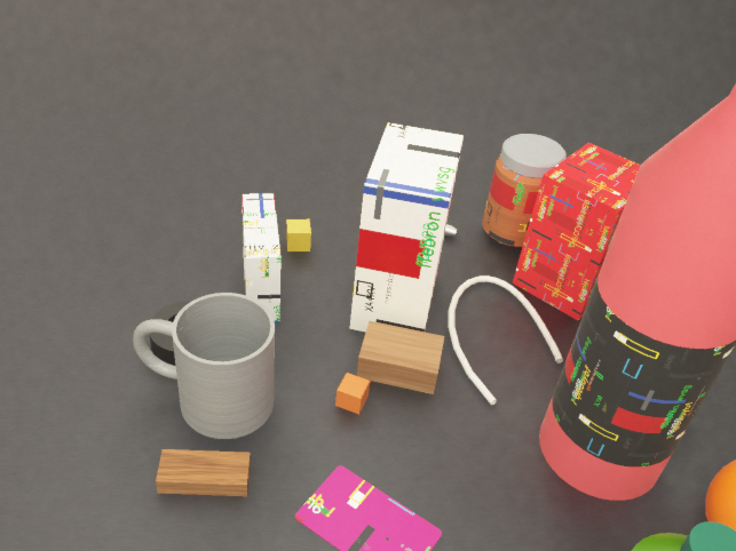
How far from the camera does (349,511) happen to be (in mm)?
518

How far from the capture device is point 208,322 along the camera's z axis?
0.566 meters

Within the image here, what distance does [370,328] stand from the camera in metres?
0.621

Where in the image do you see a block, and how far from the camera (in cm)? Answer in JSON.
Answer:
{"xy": [400, 357], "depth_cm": 60.0}

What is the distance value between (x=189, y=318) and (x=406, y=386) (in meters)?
0.181

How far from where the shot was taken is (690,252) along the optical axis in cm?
40.9

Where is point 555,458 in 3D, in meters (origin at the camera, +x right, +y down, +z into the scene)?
(0.134, 0.132, 0.556)

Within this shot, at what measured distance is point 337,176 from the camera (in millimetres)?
829

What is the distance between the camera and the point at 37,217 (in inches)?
28.76

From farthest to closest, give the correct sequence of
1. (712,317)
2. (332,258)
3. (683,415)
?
1. (332,258)
2. (683,415)
3. (712,317)

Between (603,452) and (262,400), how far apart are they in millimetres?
237

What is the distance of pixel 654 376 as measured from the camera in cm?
46.6

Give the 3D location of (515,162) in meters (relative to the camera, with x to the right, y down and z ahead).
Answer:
(0.134, -0.103, 0.702)

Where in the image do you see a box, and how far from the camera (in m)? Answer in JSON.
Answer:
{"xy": [261, 252], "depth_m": 0.602}

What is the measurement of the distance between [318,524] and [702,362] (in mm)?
261

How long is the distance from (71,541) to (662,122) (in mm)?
836

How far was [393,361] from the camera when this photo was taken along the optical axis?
23.43 inches

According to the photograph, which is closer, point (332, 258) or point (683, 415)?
point (683, 415)

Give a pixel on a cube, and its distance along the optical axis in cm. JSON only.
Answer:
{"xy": [298, 234], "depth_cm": 71.3}

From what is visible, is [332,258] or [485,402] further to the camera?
[332,258]
